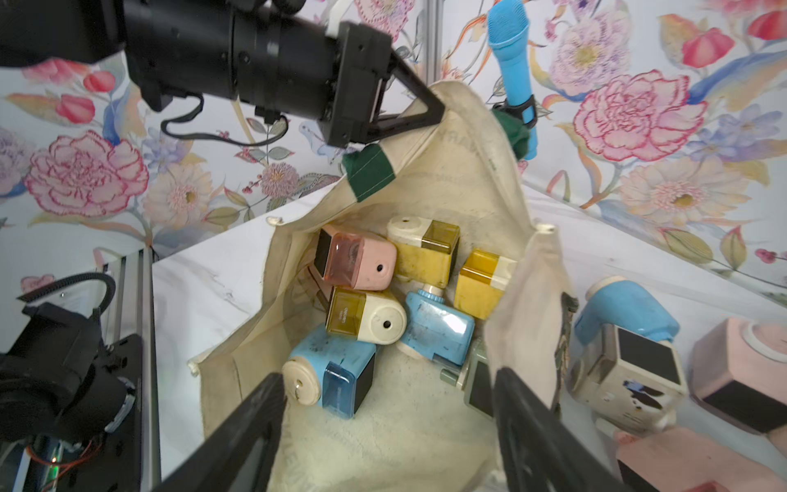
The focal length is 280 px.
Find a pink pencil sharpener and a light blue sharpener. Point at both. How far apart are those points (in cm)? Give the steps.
Pink pencil sharpener: pixel (356, 257), depth ≈ 30.5 cm
Light blue sharpener: pixel (329, 367), depth ≈ 28.3 cm
Offset across the image ≈ 10.8 cm
Depth offset = 30.5 - 28.3 = 2.2 cm
Straight-line distance = √(offset across the image² + depth offset²) = √(10.8² + 2.2²) = 11.0 cm
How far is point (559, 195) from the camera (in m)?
0.58
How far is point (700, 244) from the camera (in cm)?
42.3
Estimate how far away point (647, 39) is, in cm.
38.7
